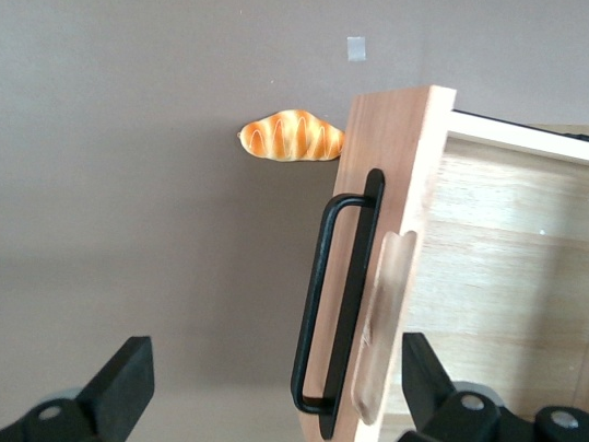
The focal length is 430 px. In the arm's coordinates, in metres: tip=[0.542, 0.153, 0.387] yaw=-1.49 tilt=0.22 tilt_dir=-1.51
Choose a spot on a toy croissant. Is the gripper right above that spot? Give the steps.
Toy croissant: pixel (292, 135)
Going straight down, the gripper lands at: (227, 177)
Offset right in the image ~ 0.078 m
Offset up in the image ~ 0.053 m
Image right, in the arm's axes = (cos(yaw), sin(yaw)) = (cos(-1.49), sin(-1.49)) = (0.081, -0.997)
Image up, in the arm's axes = (-sin(yaw), cos(yaw)) = (0.997, 0.081)
Move = offset right * image right + offset up * image up = 0.078 * (0.081, -0.997) + 0.053 * (0.997, 0.081) = (0.059, -0.073) m
Goal = tip + move = (0.542, 0.153) + (0.059, -0.073) = (0.601, 0.080) m
Length of the move = sqrt(0.059**2 + (-0.073)**2) = 0.094 m
Lined up (within 0.02 m)? 0.094 >= 0.02, so no
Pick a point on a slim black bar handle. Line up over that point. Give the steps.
Slim black bar handle: pixel (369, 201)
Going straight down, the gripper lands at: (227, 177)
Offset right in the image ~ 0.085 m
Offset up in the image ~ 0.018 m (as if seen from straight overhead; perspective puts the point's pixel below the landing spot)
Image right, in the arm's axes = (cos(yaw), sin(yaw)) = (cos(-1.49), sin(-1.49)) = (0.081, -0.997)
Image up, in the arm's axes = (-sin(yaw), cos(yaw)) = (0.997, 0.081)
Move = offset right * image right + offset up * image up = 0.085 * (0.081, -0.997) + 0.018 * (0.997, 0.081) = (0.025, -0.083) m
Goal = tip + move = (0.542, 0.153) + (0.025, -0.083) = (0.567, 0.070) m
Length of the move = sqrt(0.025**2 + (-0.083)**2) = 0.087 m
Lined up already (within 0.02 m)? 0.087 >= 0.02, so no
